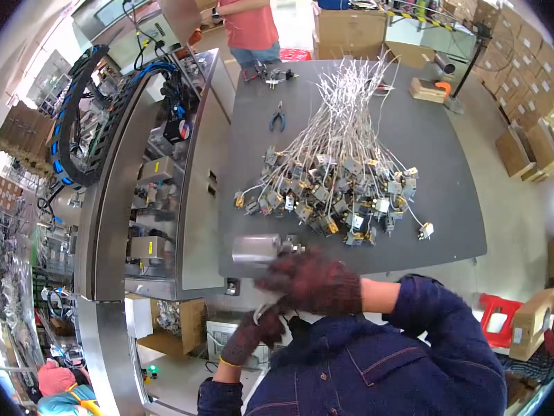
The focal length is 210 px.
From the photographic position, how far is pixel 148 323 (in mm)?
659

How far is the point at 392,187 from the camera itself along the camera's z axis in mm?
526

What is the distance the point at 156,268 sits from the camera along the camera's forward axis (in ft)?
2.57

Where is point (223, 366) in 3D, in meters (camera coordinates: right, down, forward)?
(-0.106, 0.307, 0.321)

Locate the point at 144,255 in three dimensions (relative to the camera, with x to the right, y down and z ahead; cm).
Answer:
(-40.4, 14.3, 54.7)

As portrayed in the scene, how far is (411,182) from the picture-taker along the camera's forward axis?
22.71 inches

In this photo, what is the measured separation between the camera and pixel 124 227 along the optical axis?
21.83 inches

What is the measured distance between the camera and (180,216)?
82.0 centimetres

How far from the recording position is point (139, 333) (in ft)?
1.99

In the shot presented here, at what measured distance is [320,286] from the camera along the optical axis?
276 millimetres

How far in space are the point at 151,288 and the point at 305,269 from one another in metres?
1.01

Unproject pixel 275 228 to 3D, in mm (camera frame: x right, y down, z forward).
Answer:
(-6, 61, 651)

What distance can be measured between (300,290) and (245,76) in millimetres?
993

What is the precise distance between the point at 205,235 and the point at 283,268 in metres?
0.79

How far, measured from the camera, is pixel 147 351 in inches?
37.42
